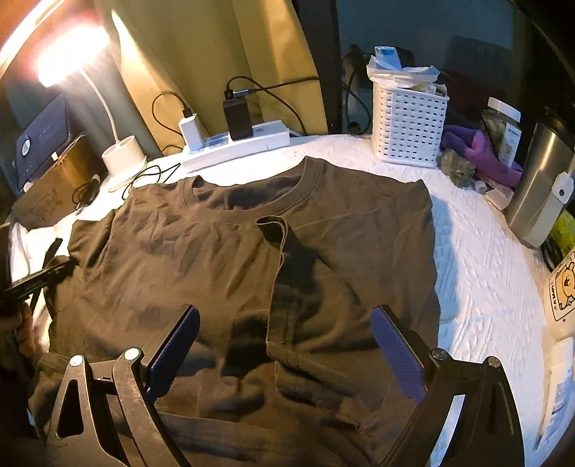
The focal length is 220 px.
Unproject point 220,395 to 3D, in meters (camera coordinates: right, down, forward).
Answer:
(-0.046, 0.105, 0.128)

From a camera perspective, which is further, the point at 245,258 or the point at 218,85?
the point at 218,85

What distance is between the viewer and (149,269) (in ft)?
0.69

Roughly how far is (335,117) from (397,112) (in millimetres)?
132

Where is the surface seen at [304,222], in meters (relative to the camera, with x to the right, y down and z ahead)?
(0.019, -0.025, 0.221)

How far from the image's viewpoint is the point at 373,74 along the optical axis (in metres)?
0.20

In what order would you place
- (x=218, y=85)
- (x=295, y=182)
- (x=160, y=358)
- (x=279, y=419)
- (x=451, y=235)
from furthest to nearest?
(x=218, y=85)
(x=295, y=182)
(x=451, y=235)
(x=279, y=419)
(x=160, y=358)

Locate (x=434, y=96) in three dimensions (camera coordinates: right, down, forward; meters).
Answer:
(0.181, -0.183, 0.177)

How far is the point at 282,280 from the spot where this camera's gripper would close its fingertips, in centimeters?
2.9

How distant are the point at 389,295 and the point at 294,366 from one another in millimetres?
85

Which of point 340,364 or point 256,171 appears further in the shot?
point 256,171

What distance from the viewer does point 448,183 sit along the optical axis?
23.6cm

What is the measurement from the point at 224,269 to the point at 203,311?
49 millimetres

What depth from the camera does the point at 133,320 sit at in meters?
0.17

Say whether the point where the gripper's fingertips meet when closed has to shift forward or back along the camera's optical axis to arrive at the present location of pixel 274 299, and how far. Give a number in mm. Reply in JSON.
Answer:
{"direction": "forward", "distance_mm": 20}

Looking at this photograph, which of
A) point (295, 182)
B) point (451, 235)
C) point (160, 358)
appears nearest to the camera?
point (160, 358)

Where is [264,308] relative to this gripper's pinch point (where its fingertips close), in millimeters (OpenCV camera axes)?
(-16, 8, 29)

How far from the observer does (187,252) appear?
0.21 metres

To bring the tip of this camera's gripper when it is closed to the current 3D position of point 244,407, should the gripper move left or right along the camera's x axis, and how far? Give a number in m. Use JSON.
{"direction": "left", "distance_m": 0.029}

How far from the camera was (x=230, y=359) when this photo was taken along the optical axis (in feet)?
0.46

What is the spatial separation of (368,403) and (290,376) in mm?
53

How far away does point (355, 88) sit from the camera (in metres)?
0.27

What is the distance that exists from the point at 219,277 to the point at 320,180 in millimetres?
154

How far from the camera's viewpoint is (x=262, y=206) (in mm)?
238

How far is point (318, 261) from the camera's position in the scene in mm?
179

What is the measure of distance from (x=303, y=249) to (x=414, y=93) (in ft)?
0.76

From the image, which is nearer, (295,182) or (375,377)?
(375,377)
